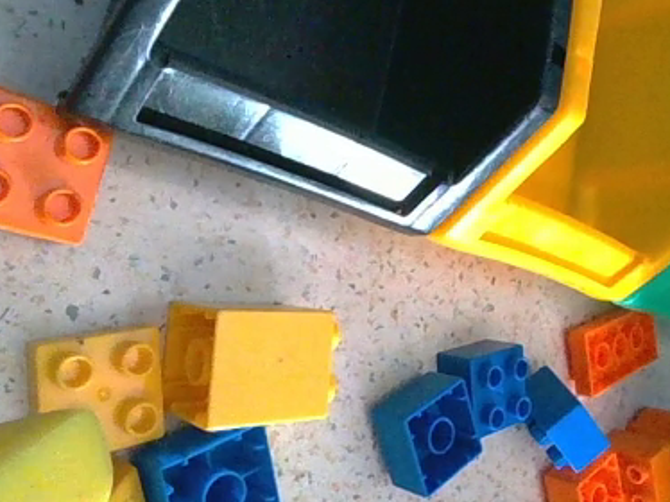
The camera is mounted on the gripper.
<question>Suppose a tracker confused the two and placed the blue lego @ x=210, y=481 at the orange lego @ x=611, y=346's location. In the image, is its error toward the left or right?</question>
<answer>right</answer>
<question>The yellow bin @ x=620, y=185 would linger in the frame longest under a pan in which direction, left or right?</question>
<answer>right</answer>
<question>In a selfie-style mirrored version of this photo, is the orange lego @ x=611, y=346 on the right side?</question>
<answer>no</answer>
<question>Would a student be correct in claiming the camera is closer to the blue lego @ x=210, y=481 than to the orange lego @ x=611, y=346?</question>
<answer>yes</answer>
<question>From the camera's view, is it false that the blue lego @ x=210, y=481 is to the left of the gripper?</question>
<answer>no</answer>
